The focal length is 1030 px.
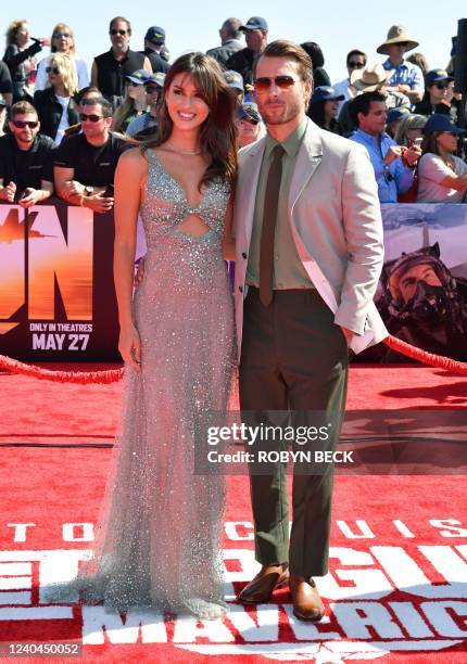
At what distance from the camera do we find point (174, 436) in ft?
11.9

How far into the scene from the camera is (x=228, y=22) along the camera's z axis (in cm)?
1164

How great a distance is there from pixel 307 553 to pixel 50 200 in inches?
193

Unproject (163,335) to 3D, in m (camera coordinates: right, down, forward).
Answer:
(-0.25, 0.01, 3.61)

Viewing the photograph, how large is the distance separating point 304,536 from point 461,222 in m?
5.08

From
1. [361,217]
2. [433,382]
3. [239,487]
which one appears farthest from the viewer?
[433,382]

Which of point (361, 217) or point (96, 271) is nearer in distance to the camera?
point (361, 217)

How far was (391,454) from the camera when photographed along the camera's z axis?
5.70 meters

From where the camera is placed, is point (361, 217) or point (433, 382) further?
point (433, 382)

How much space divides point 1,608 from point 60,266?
4611 mm

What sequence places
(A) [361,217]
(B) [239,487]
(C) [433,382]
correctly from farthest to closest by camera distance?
(C) [433,382]
(B) [239,487]
(A) [361,217]

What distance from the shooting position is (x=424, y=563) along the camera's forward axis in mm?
4020

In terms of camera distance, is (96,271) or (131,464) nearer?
(131,464)

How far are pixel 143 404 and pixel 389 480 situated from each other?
196cm

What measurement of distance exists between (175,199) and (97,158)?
455cm

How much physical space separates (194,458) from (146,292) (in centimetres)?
61

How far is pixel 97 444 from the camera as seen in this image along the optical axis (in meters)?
5.80

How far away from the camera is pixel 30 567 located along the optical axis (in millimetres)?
3924

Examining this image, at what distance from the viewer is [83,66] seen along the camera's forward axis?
10859 mm

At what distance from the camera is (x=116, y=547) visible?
12.2 ft

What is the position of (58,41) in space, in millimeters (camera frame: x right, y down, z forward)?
(-1778, -2945, 10430)

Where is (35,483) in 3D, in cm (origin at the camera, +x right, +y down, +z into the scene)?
(-97, 74, 504)

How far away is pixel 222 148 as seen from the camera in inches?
142
